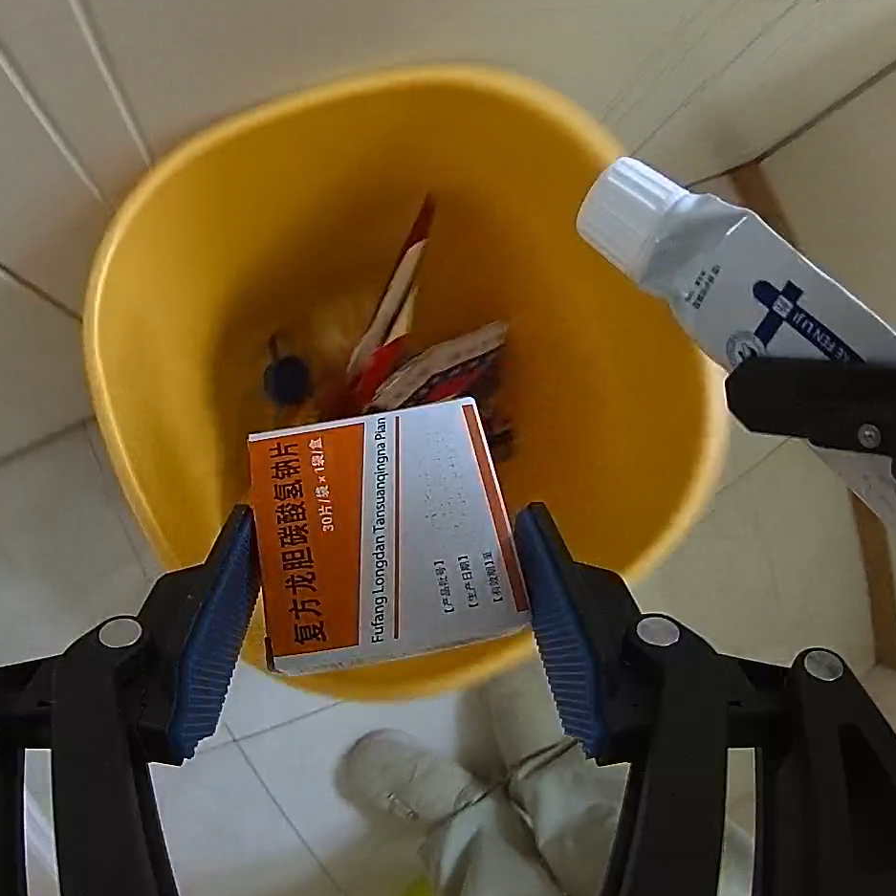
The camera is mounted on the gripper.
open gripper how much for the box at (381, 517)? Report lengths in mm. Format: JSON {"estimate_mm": 47}
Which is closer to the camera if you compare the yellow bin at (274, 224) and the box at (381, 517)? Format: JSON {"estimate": "box"}
